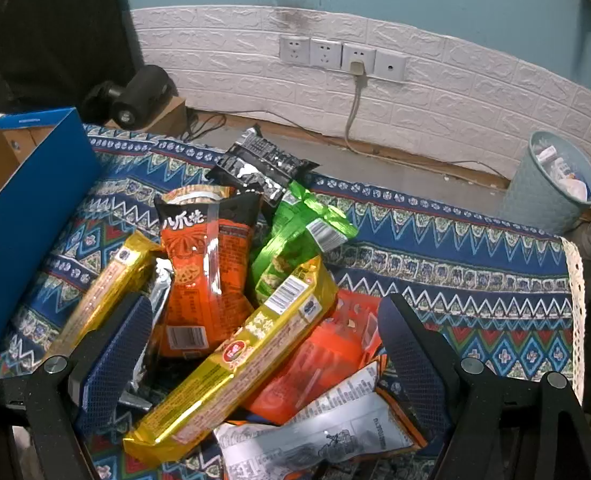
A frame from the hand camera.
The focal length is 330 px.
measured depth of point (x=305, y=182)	34.9 centimeters
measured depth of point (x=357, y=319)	27.4 centimeters
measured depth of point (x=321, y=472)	20.5 centimeters
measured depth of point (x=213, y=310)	23.8 centimeters
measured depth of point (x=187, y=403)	20.8 centimeters
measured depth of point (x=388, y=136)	88.8 centimeters
